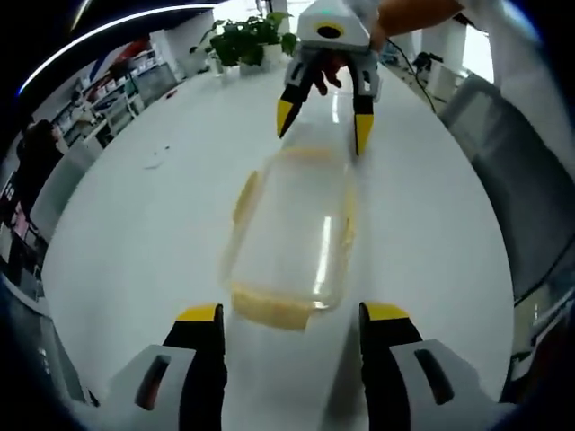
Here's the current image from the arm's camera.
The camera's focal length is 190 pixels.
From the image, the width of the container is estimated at 0.117 m.
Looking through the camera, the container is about 0.164 m away.
